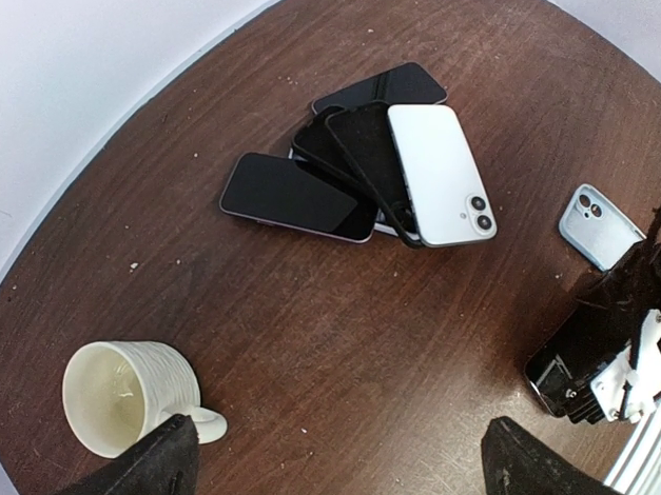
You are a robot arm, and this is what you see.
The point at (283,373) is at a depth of 29 cm.
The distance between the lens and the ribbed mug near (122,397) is 29 cm.
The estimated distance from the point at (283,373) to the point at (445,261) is 18 cm.
